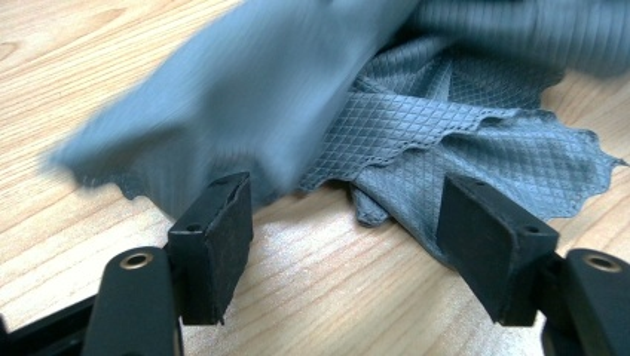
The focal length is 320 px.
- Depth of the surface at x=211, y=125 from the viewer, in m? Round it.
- 0.08m, roughly.
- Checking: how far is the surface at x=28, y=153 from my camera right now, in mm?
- 122mm, roughly.
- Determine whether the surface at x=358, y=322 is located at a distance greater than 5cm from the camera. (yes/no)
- Yes
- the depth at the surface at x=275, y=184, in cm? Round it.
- Looks like 9cm.
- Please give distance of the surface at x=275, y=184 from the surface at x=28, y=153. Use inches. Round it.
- 4in
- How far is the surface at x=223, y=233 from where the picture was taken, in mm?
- I'd estimate 69mm.
